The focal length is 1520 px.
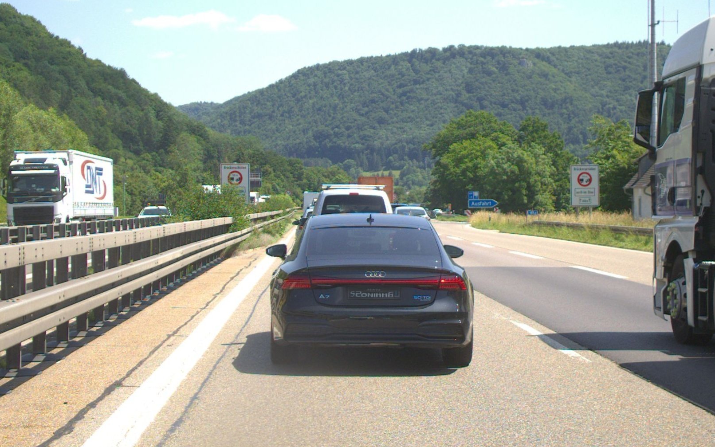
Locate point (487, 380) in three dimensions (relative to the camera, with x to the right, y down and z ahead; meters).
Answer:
(1.13, 1.35, 13.22)

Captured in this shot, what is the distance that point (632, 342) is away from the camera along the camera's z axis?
17055mm

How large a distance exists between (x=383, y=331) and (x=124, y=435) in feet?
11.4

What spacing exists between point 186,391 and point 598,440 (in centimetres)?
375

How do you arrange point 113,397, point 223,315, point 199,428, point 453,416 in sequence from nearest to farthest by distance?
point 199,428 < point 453,416 < point 113,397 < point 223,315

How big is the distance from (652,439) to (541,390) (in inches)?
104

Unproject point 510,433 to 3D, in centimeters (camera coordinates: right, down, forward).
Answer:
(102, 139, 1017)

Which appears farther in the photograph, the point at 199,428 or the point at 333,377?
the point at 333,377

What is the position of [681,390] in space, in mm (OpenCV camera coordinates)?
(2681, 1375, 12633)

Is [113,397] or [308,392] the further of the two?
[308,392]

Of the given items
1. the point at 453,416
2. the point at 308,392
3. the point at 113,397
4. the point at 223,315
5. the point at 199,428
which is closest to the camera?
the point at 199,428

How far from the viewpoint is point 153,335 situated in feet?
56.4

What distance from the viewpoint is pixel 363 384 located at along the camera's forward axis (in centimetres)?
1278

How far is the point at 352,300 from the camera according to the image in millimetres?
13005

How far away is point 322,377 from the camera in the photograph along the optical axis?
1325 cm

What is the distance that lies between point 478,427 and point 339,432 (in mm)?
985

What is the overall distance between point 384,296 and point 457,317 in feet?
2.10

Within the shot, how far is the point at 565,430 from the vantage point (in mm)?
10392

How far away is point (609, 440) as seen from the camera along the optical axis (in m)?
9.88

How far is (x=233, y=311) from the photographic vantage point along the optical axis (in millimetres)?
21078

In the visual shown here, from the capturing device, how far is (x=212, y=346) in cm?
1611

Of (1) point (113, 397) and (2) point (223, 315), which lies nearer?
(1) point (113, 397)

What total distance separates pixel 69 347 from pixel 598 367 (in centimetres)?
544
